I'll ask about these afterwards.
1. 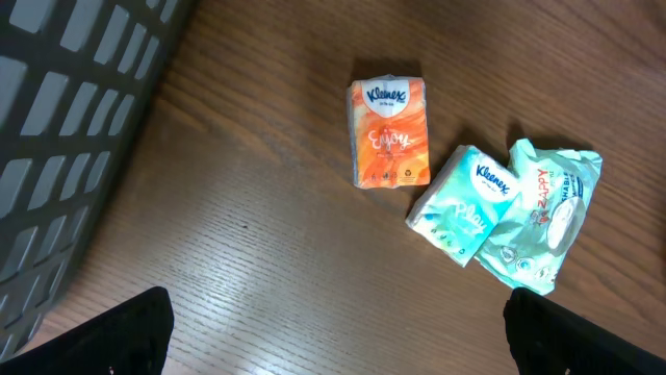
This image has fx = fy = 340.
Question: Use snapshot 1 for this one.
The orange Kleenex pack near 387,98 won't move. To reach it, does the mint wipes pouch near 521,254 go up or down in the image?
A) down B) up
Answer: B) up

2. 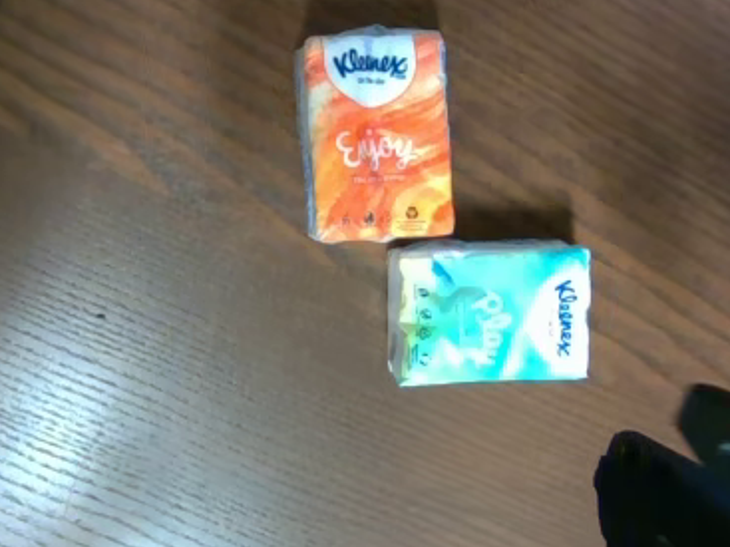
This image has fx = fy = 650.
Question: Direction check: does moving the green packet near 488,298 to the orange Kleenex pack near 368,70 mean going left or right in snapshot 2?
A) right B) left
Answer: B) left

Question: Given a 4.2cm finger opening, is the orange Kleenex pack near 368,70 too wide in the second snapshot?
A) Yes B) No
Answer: A) Yes

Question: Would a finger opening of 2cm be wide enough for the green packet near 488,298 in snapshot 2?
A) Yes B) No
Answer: B) No

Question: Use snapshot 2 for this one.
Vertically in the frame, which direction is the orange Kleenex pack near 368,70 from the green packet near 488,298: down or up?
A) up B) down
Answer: A) up

